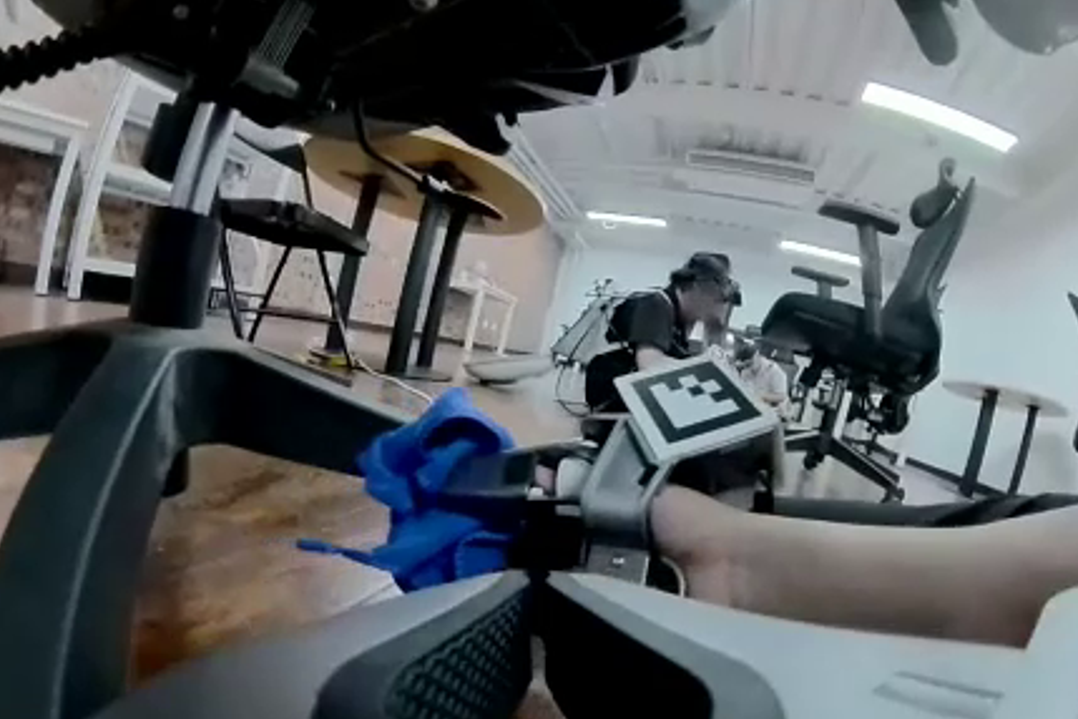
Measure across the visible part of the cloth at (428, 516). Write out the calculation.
True size ≈ 10.7 cm
Edges: (390, 574), (491, 423)
Size in pixels = √((491 − 390)² + (574 − 423)²) = 182 px
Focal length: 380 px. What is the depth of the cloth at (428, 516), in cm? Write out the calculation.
Distance = focal length × true size ÷ size in pixels = 380 × 10.7 ÷ 182 = 22.3 cm
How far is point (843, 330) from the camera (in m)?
0.918
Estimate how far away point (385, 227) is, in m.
3.254
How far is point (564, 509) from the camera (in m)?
0.181
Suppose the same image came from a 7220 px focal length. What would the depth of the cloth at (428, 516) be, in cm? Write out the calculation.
Distance = focal length × true size ÷ size in pixels = 7220 × 10.7 ÷ 182 = 424.5 cm
